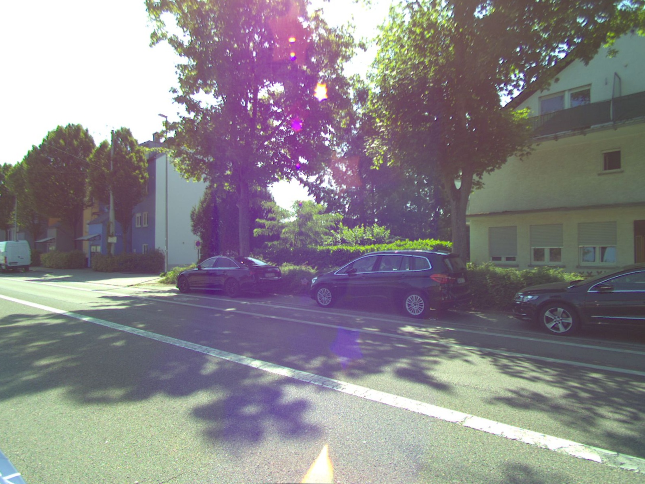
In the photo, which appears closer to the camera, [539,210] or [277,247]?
[539,210]

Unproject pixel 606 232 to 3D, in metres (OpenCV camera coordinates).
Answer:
(10.95, -0.37, 16.28)

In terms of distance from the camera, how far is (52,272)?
31850 mm

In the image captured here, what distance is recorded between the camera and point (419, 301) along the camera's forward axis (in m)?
9.72

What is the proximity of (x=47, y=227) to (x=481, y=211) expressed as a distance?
51.6 metres

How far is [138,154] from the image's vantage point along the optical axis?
31.2m

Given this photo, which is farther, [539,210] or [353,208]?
[353,208]

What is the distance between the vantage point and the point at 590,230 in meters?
16.7

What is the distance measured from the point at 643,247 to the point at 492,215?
526 cm

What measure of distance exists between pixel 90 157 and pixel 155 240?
11810mm

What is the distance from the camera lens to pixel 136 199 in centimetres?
3014

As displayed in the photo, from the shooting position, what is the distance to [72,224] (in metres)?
37.4

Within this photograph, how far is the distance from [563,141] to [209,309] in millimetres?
15192

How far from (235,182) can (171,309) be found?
8617 millimetres

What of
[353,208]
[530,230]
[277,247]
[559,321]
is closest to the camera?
[559,321]

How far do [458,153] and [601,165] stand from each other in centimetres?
846

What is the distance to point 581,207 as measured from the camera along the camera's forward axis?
15759 mm

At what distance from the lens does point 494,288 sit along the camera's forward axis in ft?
36.5

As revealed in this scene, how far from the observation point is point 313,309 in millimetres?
11428

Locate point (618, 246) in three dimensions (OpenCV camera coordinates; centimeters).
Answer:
(1124, 18, 1605)

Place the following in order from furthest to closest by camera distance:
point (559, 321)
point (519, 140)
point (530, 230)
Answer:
point (530, 230), point (519, 140), point (559, 321)

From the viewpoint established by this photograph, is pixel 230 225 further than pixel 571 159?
Yes

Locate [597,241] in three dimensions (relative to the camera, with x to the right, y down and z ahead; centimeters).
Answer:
(1076, -1, 1647)
